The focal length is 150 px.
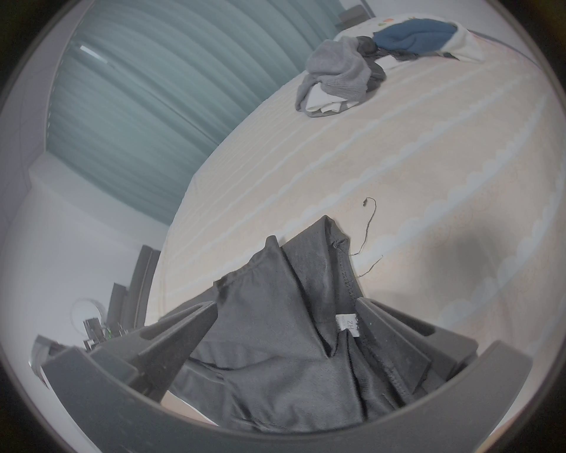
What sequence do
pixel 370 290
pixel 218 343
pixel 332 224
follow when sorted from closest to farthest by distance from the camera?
pixel 370 290 → pixel 332 224 → pixel 218 343

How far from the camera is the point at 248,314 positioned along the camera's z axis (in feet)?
0.569

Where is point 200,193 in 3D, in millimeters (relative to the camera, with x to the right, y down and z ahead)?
(-411, -169, 699)

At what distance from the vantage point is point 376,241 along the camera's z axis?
127 mm

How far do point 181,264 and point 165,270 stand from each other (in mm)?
257

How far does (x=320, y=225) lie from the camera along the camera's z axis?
155mm

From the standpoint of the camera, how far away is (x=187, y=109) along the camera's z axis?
0.988 metres

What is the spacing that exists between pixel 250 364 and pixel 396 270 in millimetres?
181

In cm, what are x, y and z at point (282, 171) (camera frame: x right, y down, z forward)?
(-0.1, -10.5, 28.0)

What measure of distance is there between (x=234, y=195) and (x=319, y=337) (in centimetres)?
35.2

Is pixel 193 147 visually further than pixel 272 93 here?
Yes

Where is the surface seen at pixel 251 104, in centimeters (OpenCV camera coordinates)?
(-26.5, -102.5, 105.0)

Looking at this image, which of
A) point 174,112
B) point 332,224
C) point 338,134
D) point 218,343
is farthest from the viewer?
point 174,112

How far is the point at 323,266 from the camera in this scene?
0.450 feet

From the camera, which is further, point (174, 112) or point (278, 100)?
point (174, 112)

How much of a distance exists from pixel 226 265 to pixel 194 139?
1.520 m

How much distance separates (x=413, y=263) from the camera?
98mm

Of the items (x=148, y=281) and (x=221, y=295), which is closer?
(x=221, y=295)

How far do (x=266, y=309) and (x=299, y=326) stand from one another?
0.051 m

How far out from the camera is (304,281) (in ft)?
0.480

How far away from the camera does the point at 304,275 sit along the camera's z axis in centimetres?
15.0

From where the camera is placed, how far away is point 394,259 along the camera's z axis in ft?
0.361

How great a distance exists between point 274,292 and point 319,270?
0.196ft
